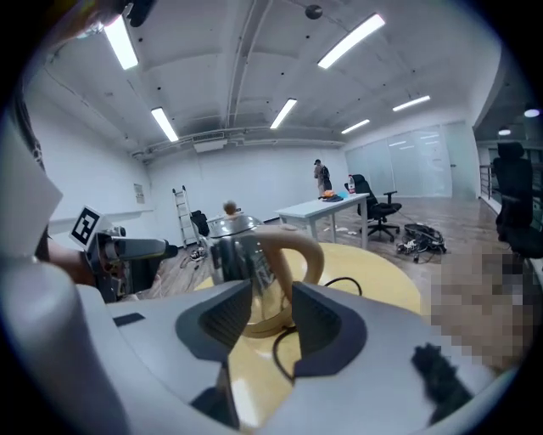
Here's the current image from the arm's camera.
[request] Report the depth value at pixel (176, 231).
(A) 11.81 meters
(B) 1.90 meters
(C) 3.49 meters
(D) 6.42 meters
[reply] (C)
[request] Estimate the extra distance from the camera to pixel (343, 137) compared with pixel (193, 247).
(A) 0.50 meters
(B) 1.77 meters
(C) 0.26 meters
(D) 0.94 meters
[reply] (B)
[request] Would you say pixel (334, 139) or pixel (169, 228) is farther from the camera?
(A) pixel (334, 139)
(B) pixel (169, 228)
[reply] (A)
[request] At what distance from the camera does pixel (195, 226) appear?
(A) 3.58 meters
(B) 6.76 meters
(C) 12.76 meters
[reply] (A)
